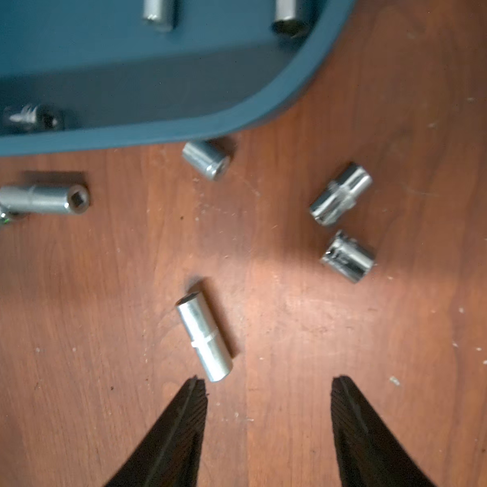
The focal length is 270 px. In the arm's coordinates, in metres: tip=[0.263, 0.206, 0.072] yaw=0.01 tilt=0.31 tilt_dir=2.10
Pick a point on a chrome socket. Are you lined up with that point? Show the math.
Chrome socket: at (346, 256)
Spot straight below the gripper: (293, 313)
Error right in the image ≈ 0.026 m
Error up in the image ≈ 0.038 m
Image right, in the arm's axes = (cos(yaw), sin(yaw)) = (cos(0.01), sin(0.01)) = (1.000, 0.010)
Image up, in the arm's axes = (-sin(yaw), cos(yaw)) = (-0.010, 1.000)
Move = error right × image right + error up × image up = 0.026 × (1.000, 0.010) + 0.038 × (-0.010, 1.000) = (0.026, 0.038) m
Target = tip + move = (0.263, 0.206) + (0.026, 0.038) = (0.289, 0.244) m
Length of the move = √(0.026² + 0.038²) = 0.046 m
Lined up (within 0.02 m)? 0.046 ≥ 0.02, so no
